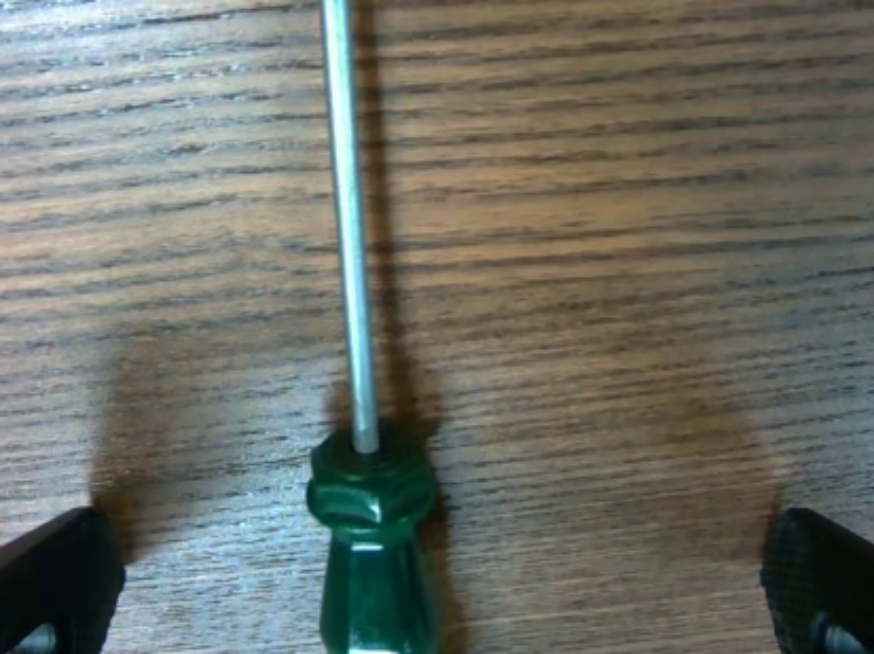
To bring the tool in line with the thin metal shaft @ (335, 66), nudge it left.
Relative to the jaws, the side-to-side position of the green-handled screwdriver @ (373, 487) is 8 mm left.
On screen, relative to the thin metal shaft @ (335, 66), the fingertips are lower.
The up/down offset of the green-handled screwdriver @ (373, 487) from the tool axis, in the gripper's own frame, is 18 mm up.
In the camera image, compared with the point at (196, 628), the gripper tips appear higher.
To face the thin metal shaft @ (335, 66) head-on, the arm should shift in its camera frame up.
